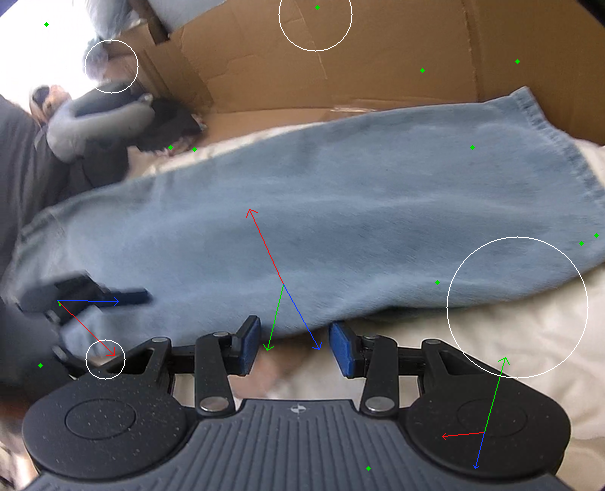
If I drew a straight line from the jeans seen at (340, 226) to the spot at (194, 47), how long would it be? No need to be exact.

around 468 mm

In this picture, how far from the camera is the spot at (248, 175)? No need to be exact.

around 285 mm

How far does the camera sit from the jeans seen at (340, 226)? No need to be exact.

around 198 mm

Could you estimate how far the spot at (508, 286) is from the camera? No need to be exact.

around 133 mm

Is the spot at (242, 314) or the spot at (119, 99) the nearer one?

the spot at (242, 314)

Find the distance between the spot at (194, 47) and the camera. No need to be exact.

around 389 mm

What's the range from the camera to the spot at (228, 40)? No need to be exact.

around 353 mm

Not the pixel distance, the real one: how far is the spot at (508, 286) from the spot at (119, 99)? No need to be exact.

around 779 mm

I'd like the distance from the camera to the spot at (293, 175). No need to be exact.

around 260 mm

